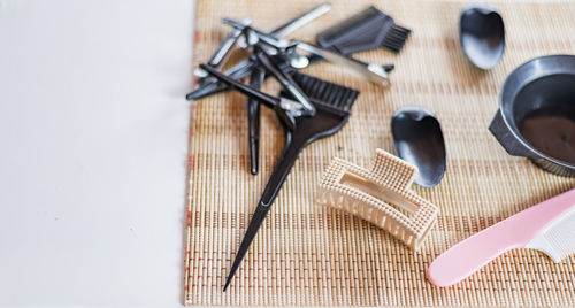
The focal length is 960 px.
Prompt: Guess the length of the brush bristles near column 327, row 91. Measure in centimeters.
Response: 5.9 centimeters

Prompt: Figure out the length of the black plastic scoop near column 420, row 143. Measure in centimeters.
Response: 7.0 centimeters

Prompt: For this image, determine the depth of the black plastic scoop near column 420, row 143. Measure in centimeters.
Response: 81.3 centimeters

